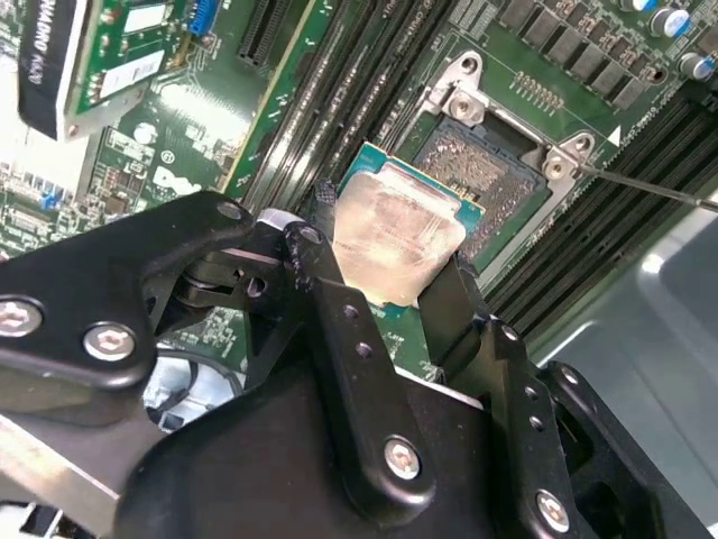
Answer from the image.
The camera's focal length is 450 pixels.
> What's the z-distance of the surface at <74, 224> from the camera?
It's 194 millimetres away.
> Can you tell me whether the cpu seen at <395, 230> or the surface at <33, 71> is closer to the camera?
I'd say the surface at <33, 71>.
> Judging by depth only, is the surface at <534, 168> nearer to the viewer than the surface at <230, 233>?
Nope
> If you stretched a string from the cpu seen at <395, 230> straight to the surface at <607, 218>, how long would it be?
Best guess: 105 millimetres.
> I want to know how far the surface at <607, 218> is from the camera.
Somewhere near 187 millimetres.
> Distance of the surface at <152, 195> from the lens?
I'd say 186 millimetres.
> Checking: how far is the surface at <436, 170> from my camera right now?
The surface at <436, 170> sits about 176 millimetres away.
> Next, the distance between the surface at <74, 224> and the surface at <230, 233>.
136 millimetres
